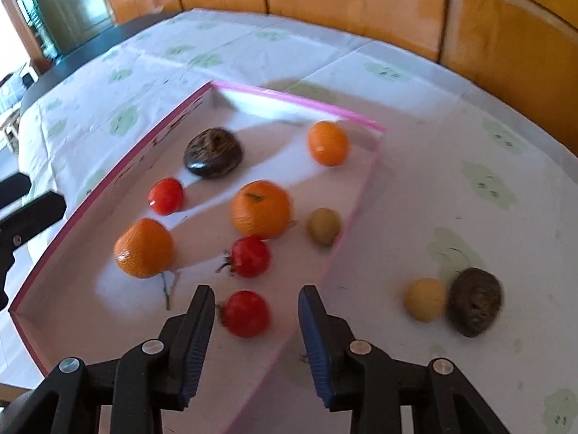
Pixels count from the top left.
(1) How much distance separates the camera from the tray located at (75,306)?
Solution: 7.3 inches
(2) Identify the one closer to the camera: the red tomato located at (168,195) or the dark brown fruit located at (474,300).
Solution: The dark brown fruit
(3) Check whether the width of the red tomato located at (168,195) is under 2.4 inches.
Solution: Yep
